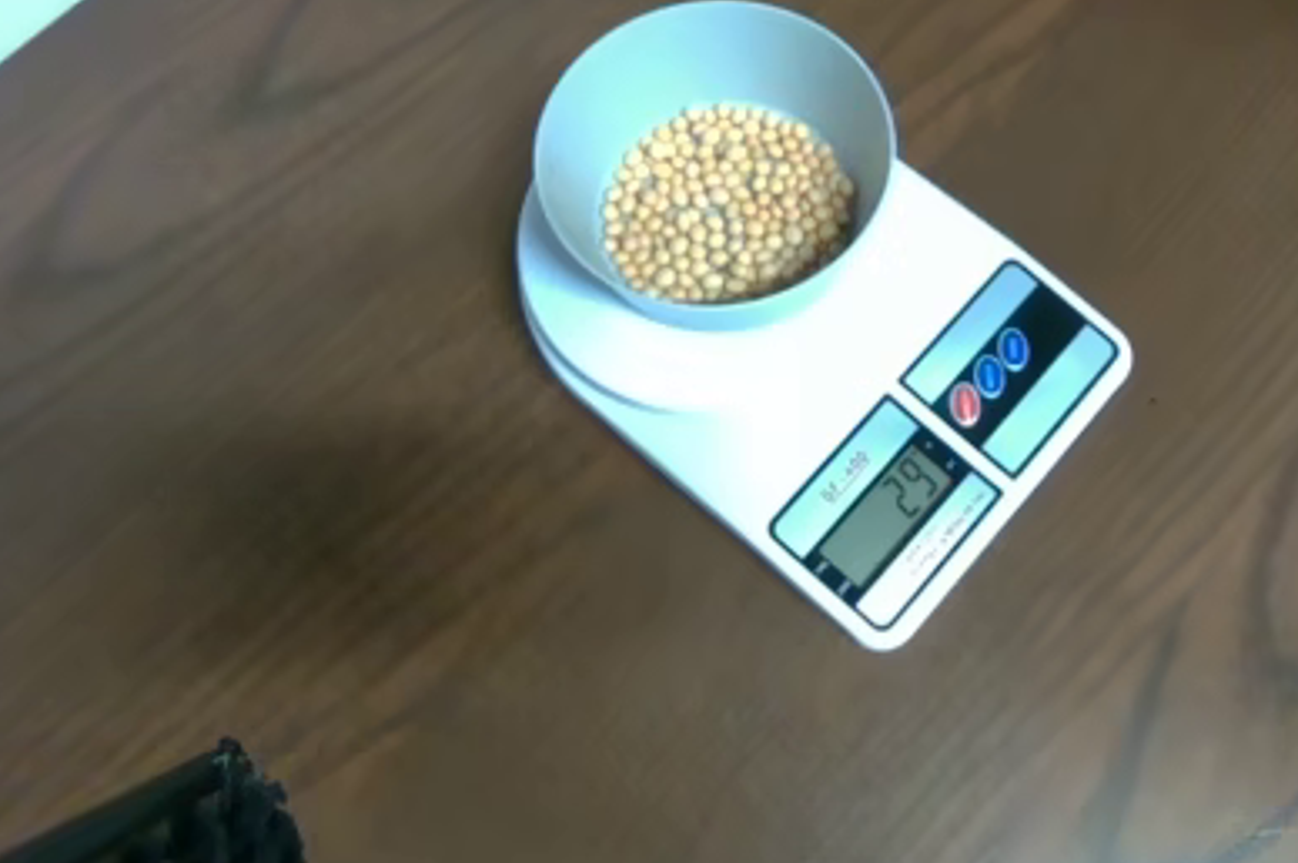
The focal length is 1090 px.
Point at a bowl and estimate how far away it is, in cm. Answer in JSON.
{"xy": [700, 55], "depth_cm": 39.6}
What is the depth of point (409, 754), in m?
0.383
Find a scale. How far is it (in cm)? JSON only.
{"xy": [861, 426], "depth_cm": 39.6}
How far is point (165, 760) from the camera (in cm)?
38.3
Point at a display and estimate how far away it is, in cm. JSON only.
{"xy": [861, 543], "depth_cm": 38.6}
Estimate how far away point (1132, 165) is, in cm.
45.6
